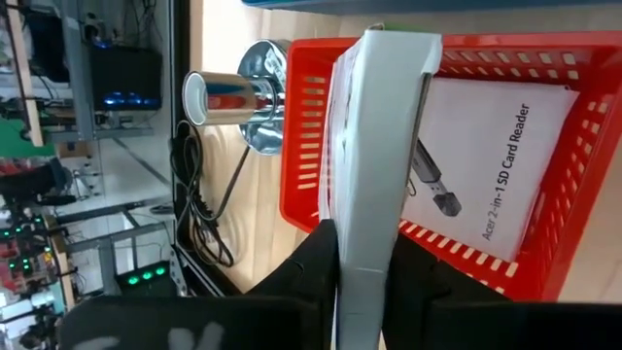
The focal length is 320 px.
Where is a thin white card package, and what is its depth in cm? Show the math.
Pixel: (493, 121)
Edges: (448, 236), (506, 83)
Size in pixels = √((506 − 448)² + (236 − 83)²) = 164 px
Actual size ≈ 8.4 cm
Distance from the camera = focal length × actual size ÷ size in pixels = 320 × 8.4 ÷ 164 = 16.4 cm
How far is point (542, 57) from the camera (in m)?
0.11
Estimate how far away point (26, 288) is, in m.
2.67
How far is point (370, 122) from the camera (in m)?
0.07
